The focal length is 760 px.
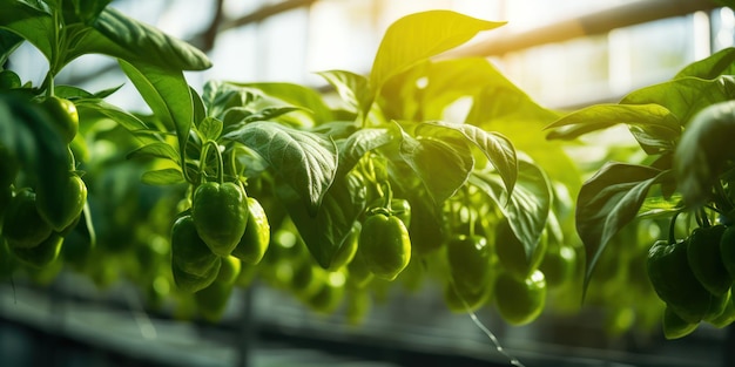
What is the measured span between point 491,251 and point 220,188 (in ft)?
0.90

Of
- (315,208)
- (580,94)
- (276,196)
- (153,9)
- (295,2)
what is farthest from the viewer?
(153,9)

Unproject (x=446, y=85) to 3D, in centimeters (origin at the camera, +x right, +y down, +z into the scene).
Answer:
(7, -9, 68)

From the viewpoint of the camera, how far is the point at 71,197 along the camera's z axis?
46 centimetres

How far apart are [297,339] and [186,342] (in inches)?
10.7

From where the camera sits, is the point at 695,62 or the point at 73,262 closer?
the point at 695,62

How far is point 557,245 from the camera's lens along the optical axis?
70 centimetres

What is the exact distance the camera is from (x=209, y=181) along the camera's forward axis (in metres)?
0.53

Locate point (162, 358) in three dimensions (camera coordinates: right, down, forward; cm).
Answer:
(-42, 36, 156)

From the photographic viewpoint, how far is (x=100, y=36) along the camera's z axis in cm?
47

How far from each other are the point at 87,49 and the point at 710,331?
1374 mm

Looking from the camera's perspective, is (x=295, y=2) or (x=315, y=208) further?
(x=295, y=2)

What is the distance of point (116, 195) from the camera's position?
3.48 ft

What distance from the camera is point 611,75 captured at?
2400mm

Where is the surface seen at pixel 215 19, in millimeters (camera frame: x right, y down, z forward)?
(-260, -281, 1293)

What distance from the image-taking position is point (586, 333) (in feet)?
6.93

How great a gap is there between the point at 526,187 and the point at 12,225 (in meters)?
0.37

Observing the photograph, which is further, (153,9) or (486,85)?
(153,9)

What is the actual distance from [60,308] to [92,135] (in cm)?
149

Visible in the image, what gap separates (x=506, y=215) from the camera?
52 cm

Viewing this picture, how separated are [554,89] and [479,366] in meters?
1.38

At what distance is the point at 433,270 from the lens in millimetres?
997

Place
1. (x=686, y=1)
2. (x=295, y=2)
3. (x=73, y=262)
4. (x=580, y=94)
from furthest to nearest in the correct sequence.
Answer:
1. (x=295, y=2)
2. (x=580, y=94)
3. (x=73, y=262)
4. (x=686, y=1)
